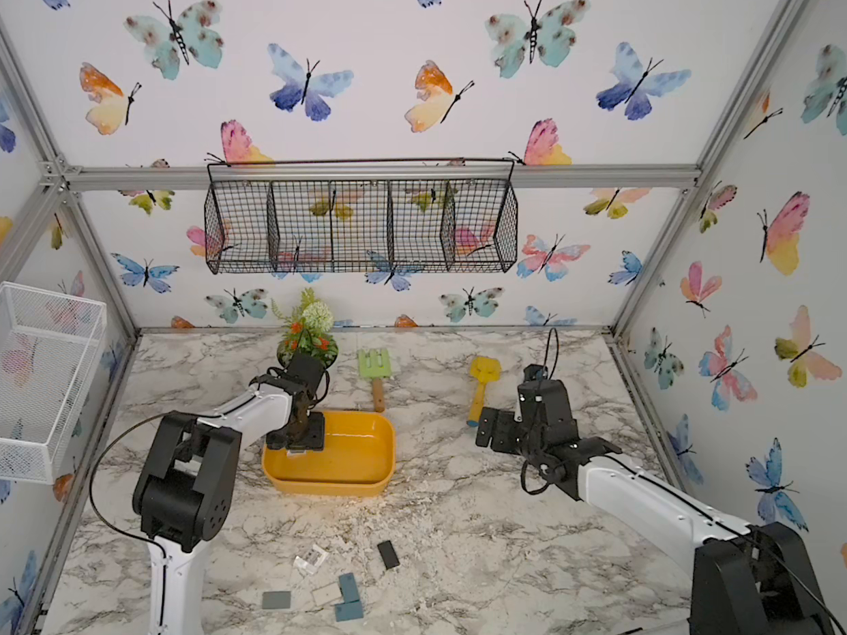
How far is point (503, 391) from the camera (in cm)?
112.2
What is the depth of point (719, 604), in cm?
44.0
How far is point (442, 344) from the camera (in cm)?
121.6
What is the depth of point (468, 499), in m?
0.961
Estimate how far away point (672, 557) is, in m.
0.513
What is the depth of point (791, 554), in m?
0.448
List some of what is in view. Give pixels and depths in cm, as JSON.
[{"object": "black eraser", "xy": [385, 548], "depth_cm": 89.7}, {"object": "grey flat eraser", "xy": [270, 599], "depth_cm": 84.8}, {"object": "green toy rake", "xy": [374, 364], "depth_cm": 117.1}]
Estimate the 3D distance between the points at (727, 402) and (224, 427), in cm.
88.7
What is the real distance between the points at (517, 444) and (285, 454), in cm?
44.4
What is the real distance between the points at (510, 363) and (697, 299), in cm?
37.5
